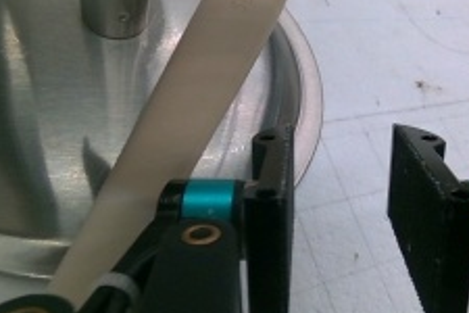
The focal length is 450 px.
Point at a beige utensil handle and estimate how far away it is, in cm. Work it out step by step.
Location: (234, 19)
Opposite edges: (150, 98), (214, 133)
Span in the image = √((214 - 150)² + (133 - 98)²) = 73 px
Actual span ≈ 2.0 cm
Depth = focal length × actual span / span in the image = 450 × 2.0 / 73 = 12.3 cm
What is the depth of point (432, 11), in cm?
23.3
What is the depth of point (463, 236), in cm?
7.5
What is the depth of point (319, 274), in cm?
13.7
